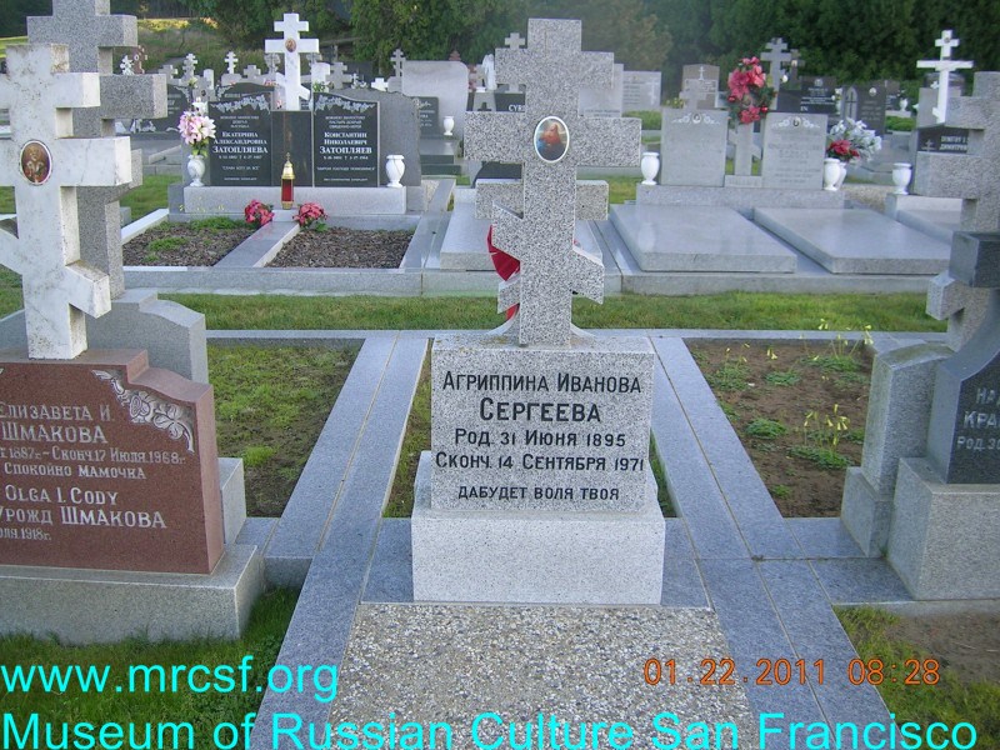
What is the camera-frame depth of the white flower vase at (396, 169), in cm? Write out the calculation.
Edge pixels: (395, 154), (395, 188)
Actual size parallel to the image plane ≈ 26.9 cm
Size in the image = 188 - 154 = 34 px
Focal length ≈ 1010 px
Depth = focal length × actual size / size in the image = 1010 × 26.9 / 34 = 799.1 cm
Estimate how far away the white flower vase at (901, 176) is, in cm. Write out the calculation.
Edge pixels: (902, 162), (900, 194)
Actual size parallel to the image plane ≈ 26.0 cm
Size in the image = √((902 - 900)² + (194 - 162)²) = 32 px
Depth = focal length × actual size / size in the image = 1010 × 26.0 / 32 = 820.6 cm
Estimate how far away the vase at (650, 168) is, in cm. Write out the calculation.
Edge pixels: (650, 151), (650, 185)
Actual size parallel to the image plane ≈ 26.7 cm
Size in the image = 185 - 151 = 34 px
Depth = focal length × actual size / size in the image = 1010 × 26.7 / 34 = 793.1 cm
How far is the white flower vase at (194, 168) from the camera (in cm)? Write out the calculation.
Edge pixels: (196, 154), (196, 186)
Actual size parallel to the image plane ≈ 26.2 cm
Size in the image = 186 - 154 = 32 px
Depth = focal length × actual size / size in the image = 1010 × 26.2 / 32 = 826.9 cm
